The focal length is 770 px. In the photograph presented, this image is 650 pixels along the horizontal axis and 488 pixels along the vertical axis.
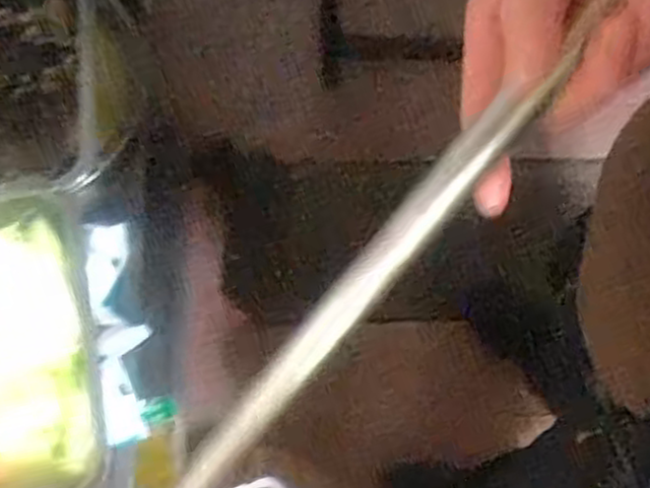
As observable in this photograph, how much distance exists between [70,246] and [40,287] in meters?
0.038

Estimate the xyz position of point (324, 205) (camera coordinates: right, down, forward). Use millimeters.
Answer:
(0, -55, 1228)

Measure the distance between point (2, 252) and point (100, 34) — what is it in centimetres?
36.2

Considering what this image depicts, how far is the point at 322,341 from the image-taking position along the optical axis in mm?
350

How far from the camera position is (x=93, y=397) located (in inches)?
21.25

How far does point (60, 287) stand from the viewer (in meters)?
0.564

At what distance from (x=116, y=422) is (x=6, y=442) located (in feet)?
1.024

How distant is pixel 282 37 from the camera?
3.609 feet

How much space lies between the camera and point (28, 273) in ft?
1.860

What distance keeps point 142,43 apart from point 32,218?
0.385 m

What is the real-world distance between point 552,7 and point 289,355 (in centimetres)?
18.3

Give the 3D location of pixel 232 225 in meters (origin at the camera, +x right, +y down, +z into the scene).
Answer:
(-0.138, -0.023, 1.169)

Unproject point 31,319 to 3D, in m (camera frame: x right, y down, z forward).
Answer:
(-0.212, 0.057, 0.553)

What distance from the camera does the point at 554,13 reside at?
0.316m

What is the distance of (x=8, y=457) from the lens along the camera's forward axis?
52.1 centimetres

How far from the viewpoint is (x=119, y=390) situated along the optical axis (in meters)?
0.846

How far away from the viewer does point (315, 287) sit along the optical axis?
129.8cm
